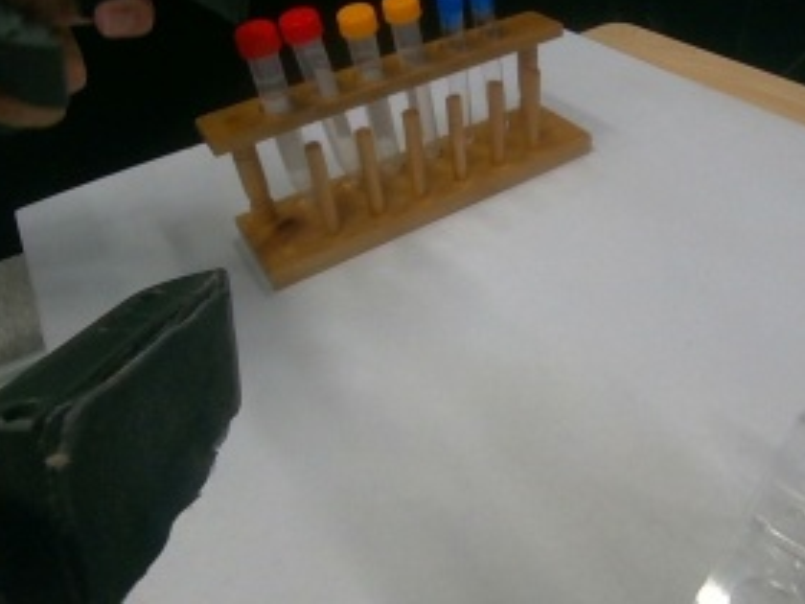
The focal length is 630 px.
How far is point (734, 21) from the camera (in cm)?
147.0
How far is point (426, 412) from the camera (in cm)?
28.9
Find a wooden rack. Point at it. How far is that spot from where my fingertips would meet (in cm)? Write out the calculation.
Where the fingertips would meet: pixel (525, 294), depth ≈ 11.2 cm
Wooden rack: pixel (317, 225), depth ≈ 38.2 cm
Forward = object depth − fingertip depth = 38.2 − 11.2 = 27.0 cm
Right of the fingertips ≈ -10.6 cm
Down from the fingertips ≈ -2.6 cm
Straight-line distance = √(forward² + right² + down²) = √(27.0² + (-10.6)² + (-2.6)²) = 29.1 cm
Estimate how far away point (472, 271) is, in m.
0.361
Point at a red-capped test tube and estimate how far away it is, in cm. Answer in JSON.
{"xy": [260, 44], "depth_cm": 31.5}
